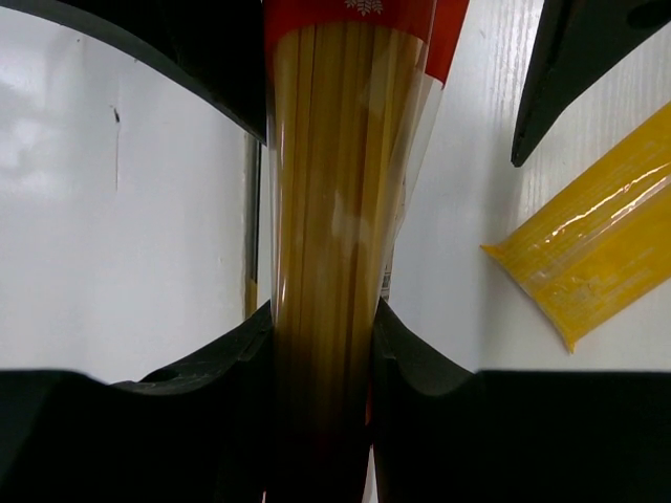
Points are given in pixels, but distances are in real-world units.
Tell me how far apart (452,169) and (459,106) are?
46 mm

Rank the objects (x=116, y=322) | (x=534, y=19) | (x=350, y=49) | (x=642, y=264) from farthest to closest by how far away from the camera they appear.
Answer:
1. (x=116, y=322)
2. (x=534, y=19)
3. (x=642, y=264)
4. (x=350, y=49)

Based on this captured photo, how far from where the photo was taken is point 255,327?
0.106 metres

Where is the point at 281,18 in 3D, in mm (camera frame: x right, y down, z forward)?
(-16, -59, 105)

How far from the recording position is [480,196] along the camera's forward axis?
29.9 centimetres

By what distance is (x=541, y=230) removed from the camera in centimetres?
26.8

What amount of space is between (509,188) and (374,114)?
0.220m

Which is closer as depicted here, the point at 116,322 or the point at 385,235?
the point at 385,235

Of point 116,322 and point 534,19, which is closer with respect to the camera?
point 534,19

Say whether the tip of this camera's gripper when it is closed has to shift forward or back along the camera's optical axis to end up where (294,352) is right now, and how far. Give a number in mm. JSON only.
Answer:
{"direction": "back", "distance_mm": 46}

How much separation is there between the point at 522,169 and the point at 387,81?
0.721 ft

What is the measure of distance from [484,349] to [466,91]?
0.623 ft

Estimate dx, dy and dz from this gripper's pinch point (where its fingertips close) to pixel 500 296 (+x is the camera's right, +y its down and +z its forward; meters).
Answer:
(0.119, 0.015, 0.148)

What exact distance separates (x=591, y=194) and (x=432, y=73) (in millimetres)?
182

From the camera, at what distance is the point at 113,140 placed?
0.404 meters

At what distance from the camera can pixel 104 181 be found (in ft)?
1.347

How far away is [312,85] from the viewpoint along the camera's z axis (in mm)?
100

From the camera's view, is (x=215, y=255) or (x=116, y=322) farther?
(x=116, y=322)

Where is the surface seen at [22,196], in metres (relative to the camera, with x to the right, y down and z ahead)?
(-0.358, -0.058, 0.452)

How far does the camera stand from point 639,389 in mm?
33

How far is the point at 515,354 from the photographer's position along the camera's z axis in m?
0.296

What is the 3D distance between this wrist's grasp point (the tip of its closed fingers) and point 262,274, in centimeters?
22.2

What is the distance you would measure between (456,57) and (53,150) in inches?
16.33

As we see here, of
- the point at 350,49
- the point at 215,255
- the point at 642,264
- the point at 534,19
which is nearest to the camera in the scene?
the point at 350,49

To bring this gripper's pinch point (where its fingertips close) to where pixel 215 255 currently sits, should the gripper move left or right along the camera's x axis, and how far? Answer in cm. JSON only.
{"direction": "left", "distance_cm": 11.1}

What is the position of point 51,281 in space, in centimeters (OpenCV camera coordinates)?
(-31.8, 3.6, 44.1)

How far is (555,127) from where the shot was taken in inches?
11.09
